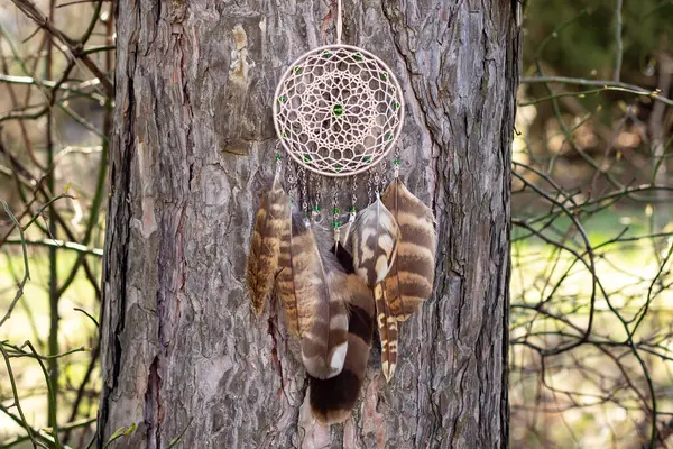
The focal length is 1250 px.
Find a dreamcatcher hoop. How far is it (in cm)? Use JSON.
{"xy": [338, 110], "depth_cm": 124.1}
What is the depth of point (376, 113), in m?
1.25
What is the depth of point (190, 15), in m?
1.24
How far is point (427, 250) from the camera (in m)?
1.26
